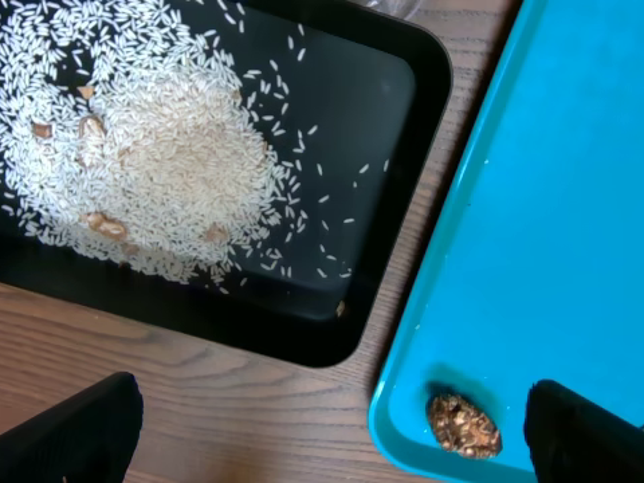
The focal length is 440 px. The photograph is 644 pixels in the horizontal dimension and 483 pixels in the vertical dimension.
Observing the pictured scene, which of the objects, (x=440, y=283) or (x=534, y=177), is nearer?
(x=534, y=177)

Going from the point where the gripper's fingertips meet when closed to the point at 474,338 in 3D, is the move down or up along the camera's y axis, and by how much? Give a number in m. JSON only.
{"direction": "down", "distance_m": 0.030}

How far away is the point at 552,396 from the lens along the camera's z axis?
84 mm

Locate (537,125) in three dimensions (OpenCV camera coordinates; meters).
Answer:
(0.121, -0.065, 0.241)

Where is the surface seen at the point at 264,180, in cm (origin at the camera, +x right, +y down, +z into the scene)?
(-3.3, -3.5, 25.5)

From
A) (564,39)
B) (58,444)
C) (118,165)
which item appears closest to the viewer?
(58,444)

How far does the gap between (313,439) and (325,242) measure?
0.152m

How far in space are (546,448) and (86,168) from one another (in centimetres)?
26.3

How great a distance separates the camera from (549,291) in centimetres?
27.1

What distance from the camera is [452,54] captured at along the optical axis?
0.767 feet

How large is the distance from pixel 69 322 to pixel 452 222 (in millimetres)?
258

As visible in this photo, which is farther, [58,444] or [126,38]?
[126,38]

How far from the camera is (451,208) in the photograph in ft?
0.820

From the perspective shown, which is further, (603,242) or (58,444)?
(603,242)

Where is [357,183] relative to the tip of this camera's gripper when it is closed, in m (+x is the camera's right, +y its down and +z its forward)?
(0.019, -0.068, 0.159)

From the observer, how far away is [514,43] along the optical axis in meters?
0.221

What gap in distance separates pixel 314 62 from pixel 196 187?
0.097 metres

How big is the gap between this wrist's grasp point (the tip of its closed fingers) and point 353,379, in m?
0.213

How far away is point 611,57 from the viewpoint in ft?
0.750

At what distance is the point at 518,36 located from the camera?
0.720 ft

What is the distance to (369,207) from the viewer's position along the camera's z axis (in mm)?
258

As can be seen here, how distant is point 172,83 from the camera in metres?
0.240

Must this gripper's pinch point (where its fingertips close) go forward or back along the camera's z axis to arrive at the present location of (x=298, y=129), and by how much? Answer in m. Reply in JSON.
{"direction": "forward", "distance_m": 0.151}

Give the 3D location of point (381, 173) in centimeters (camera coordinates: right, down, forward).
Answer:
(3.5, -3.9, 25.2)

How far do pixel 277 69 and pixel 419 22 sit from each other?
80 millimetres

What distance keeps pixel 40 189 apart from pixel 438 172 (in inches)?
9.24

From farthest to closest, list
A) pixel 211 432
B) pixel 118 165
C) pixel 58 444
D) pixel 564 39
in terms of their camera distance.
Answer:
pixel 211 432
pixel 118 165
pixel 564 39
pixel 58 444
